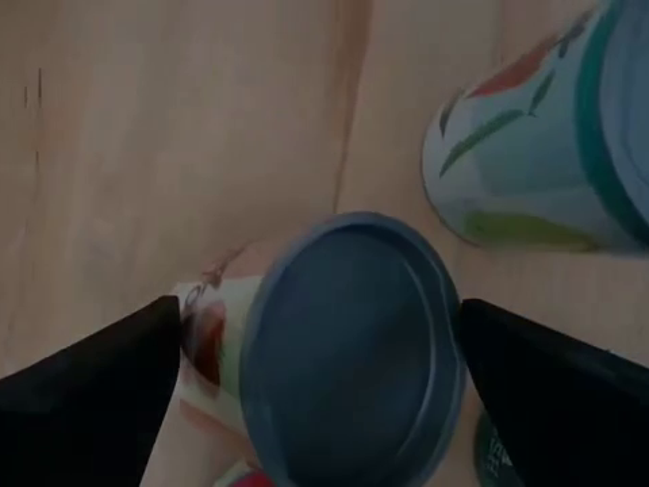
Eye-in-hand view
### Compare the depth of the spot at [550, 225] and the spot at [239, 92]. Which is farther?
spot at [239, 92]

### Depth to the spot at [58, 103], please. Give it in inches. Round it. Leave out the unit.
5

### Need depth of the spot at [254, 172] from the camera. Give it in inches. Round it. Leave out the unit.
6

